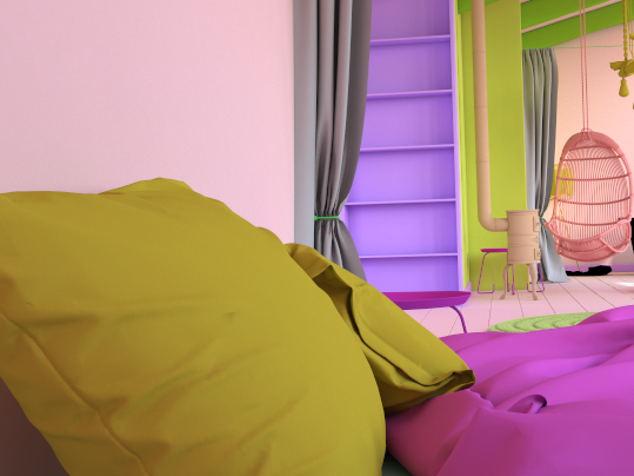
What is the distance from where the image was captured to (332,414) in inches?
58.5

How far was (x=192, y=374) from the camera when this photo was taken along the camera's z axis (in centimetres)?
138

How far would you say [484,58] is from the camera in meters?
9.68

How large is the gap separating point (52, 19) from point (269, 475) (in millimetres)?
1120

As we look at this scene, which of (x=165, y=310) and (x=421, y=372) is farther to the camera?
(x=421, y=372)

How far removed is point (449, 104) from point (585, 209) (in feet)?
18.1

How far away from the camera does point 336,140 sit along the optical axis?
4.52m

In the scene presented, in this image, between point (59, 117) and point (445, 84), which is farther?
point (445, 84)

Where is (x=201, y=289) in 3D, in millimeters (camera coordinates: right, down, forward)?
(-161, 71, 1458)

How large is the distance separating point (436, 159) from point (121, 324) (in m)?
8.03

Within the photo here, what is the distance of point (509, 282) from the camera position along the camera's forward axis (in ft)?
36.3

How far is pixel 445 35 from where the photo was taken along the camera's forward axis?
29.5 ft

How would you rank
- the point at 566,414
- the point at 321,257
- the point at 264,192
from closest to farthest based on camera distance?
the point at 566,414 → the point at 321,257 → the point at 264,192

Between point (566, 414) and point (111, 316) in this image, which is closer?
point (111, 316)

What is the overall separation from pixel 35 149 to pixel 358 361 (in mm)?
747

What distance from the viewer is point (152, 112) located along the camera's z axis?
2.64 m

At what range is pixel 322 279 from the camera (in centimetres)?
209

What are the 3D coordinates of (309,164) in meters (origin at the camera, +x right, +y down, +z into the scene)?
(-0.03, -0.32, 4.48)

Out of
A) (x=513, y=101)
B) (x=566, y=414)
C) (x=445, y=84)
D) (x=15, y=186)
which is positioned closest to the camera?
(x=566, y=414)

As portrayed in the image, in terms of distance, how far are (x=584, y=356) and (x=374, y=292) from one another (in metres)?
0.60

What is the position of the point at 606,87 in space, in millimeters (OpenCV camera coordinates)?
(3910, -2026, 14028)

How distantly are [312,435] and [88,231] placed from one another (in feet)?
1.34

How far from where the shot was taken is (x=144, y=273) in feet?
4.65
